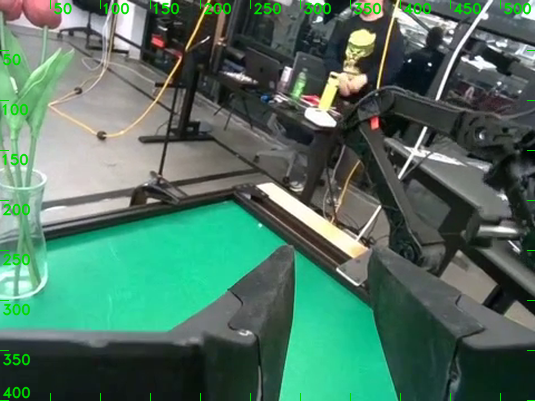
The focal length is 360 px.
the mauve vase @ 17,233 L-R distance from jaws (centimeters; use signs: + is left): 30.8
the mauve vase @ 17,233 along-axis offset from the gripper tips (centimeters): 25.6
